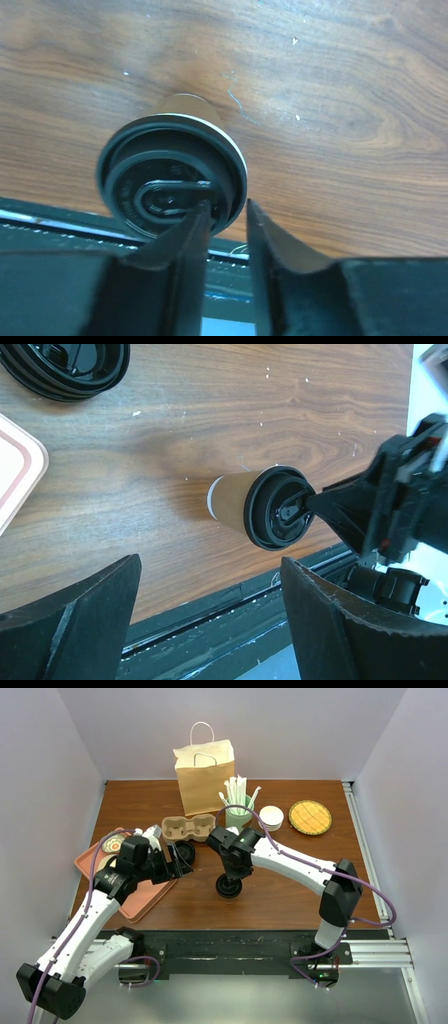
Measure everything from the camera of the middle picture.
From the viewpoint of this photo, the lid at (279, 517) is 11.0 in away.
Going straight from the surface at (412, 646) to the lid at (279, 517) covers 9.2 in.
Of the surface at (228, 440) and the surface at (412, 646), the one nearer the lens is the surface at (412, 646).
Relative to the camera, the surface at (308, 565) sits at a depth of 19.9 in.
